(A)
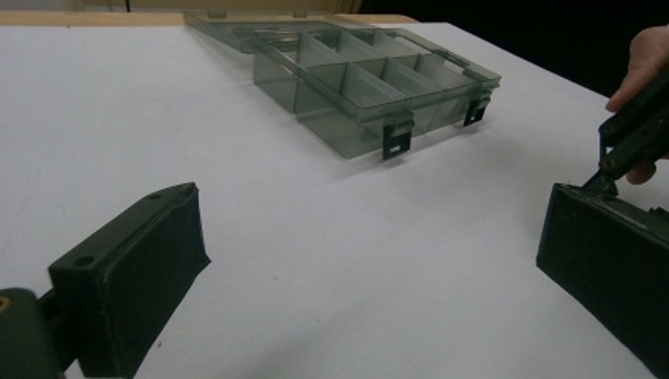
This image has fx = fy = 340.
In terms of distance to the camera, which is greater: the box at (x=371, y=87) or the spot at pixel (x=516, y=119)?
spot at pixel (x=516, y=119)
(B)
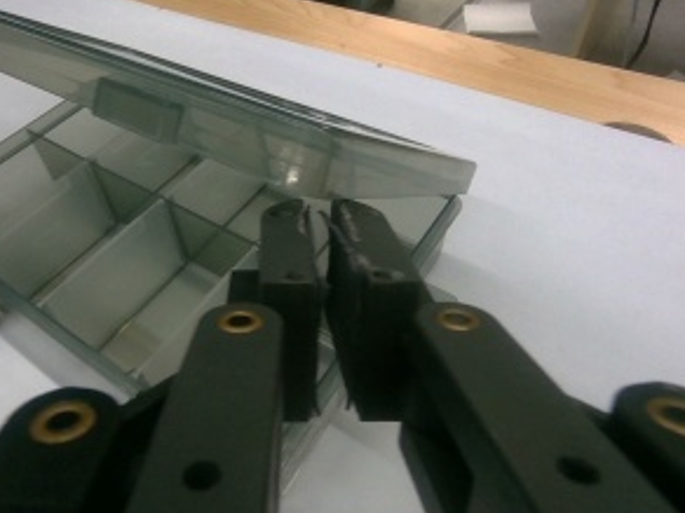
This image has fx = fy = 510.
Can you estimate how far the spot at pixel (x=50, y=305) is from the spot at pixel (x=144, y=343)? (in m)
0.045
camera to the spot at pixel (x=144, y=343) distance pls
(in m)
0.203
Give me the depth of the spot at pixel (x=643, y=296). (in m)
0.224
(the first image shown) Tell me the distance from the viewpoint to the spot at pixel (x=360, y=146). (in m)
0.241
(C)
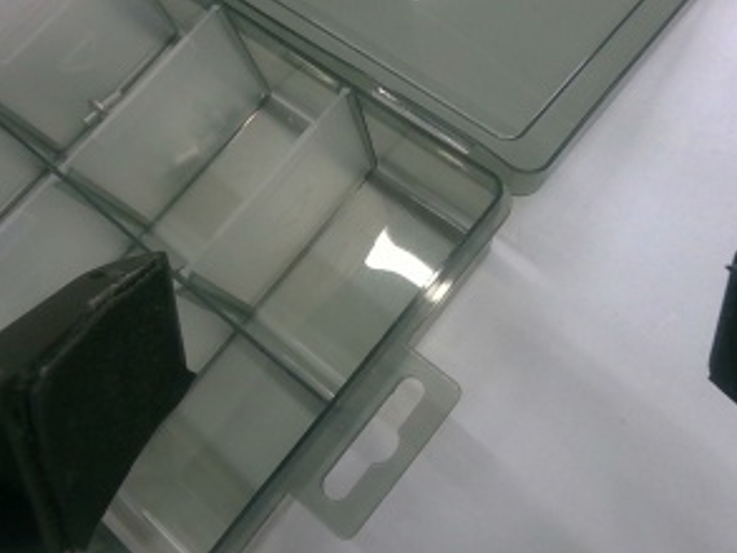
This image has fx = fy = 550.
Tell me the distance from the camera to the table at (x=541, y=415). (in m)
0.150
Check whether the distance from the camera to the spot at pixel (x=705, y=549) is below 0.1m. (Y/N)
N.
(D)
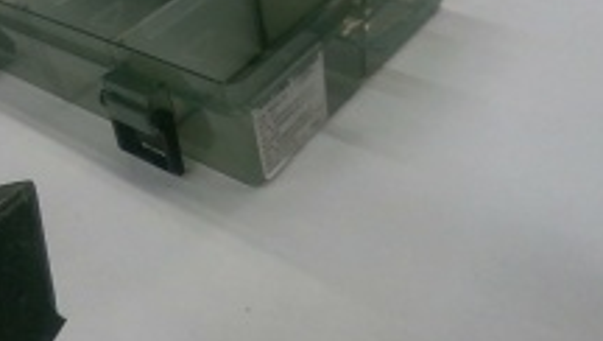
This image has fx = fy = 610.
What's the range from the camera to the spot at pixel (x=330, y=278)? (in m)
0.166
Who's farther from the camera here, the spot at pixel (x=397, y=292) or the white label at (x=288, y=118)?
white label at (x=288, y=118)
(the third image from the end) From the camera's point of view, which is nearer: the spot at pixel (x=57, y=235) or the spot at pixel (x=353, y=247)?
spot at pixel (x=353, y=247)
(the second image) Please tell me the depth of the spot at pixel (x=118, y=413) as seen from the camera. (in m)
0.058
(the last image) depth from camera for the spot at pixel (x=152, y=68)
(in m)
0.182
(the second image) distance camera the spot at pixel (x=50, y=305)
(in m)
0.167
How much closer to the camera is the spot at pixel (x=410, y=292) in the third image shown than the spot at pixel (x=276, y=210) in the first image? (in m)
0.029
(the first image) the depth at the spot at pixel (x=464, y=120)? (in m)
0.312
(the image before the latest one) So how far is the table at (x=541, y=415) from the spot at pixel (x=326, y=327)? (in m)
0.068
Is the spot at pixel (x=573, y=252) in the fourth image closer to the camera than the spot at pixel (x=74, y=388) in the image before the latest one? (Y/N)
N.
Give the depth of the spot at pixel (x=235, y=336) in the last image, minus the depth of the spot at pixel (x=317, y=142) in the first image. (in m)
-0.096
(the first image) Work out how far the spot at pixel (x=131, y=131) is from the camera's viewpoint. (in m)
0.219
